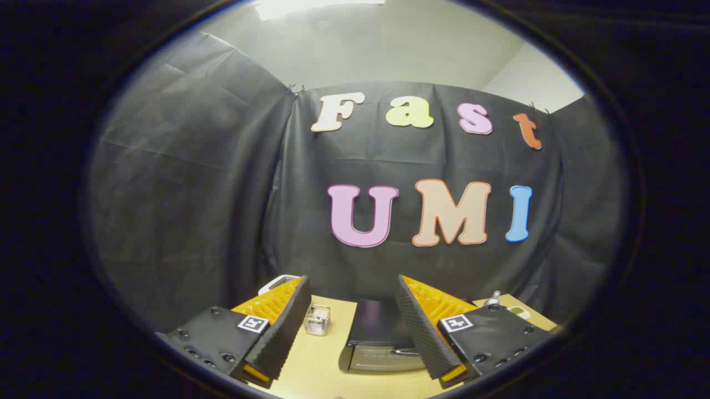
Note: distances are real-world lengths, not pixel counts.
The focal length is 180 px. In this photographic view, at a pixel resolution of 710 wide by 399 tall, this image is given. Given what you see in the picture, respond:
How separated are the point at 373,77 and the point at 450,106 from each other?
559 millimetres

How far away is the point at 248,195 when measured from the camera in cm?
72.8

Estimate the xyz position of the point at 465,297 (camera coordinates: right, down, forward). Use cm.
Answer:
(51.7, 50.5, 66.5)

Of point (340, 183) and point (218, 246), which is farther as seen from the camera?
point (340, 183)

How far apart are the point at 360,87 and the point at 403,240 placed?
1.029 meters

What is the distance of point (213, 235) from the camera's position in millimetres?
533

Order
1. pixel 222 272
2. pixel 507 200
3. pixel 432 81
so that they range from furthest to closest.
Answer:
pixel 432 81
pixel 507 200
pixel 222 272

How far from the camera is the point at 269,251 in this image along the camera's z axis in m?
0.867

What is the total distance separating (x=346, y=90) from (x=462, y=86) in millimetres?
781

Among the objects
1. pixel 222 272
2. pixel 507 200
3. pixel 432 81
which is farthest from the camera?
pixel 432 81

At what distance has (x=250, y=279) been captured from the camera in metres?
0.706

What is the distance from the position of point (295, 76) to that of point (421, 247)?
1601 millimetres

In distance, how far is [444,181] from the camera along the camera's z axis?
28.90 inches

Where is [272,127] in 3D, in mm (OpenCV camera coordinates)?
(-474, -496, 824)

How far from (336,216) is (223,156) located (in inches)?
23.41

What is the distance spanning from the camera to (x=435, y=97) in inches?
30.52

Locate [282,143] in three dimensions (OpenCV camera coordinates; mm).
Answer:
(-441, -416, 913)

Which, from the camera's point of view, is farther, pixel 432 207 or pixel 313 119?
pixel 313 119

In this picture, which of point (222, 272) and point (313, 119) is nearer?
point (222, 272)

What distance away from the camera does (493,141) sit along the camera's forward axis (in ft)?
2.254

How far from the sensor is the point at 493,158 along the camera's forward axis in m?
0.684

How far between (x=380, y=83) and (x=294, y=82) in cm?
67.2

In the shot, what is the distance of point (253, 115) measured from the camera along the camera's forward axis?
26.61 inches
